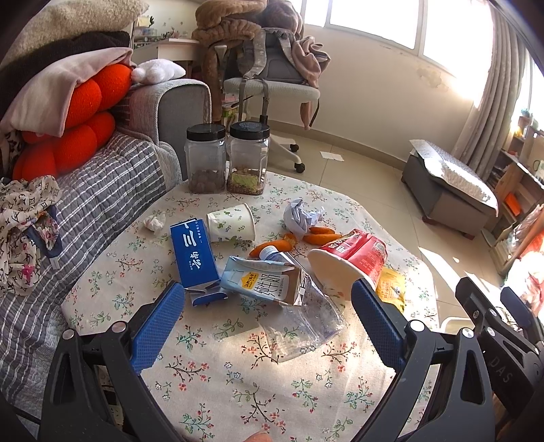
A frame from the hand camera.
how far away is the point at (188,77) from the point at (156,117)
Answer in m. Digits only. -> 1.184
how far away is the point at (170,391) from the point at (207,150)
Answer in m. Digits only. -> 0.453
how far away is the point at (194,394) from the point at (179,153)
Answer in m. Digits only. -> 0.539
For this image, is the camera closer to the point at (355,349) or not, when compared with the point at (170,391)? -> no
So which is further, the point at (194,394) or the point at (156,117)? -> point at (156,117)
